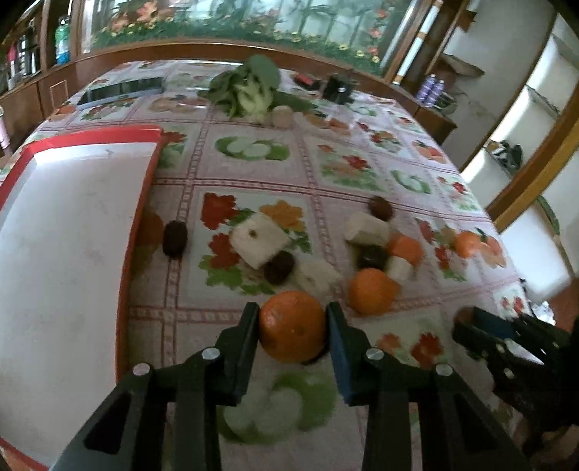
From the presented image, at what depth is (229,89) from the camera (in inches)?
11.36

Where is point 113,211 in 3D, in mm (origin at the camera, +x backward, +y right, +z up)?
(-156, -146, 22)

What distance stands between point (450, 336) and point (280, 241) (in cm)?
19.2

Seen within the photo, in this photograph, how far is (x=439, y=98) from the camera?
1120 mm

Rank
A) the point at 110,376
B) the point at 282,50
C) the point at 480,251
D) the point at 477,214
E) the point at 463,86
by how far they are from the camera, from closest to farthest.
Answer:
the point at 110,376
the point at 480,251
the point at 477,214
the point at 282,50
the point at 463,86

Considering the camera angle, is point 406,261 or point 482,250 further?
point 482,250

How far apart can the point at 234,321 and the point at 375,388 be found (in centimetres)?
10.1

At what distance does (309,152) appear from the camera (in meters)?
0.280

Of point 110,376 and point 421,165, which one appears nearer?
point 110,376

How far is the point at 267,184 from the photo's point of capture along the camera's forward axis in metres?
0.223

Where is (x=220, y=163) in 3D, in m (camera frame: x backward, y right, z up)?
(-0.224, -0.069, 0.073)

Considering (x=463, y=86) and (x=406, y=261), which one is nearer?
(x=406, y=261)

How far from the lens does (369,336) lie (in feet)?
0.521

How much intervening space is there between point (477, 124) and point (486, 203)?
0.552 m

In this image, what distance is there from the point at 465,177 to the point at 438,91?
0.559 metres

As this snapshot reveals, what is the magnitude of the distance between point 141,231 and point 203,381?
13.9cm

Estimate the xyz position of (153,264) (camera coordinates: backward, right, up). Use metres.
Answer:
(-0.146, -0.096, -0.019)

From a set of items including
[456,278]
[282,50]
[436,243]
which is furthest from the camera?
[282,50]

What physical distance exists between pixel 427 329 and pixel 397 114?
21.57 inches

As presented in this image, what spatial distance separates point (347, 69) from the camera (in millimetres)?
1025

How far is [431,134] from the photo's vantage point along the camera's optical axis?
129.4 centimetres

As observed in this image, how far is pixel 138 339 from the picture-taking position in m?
0.113

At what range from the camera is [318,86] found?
460 mm
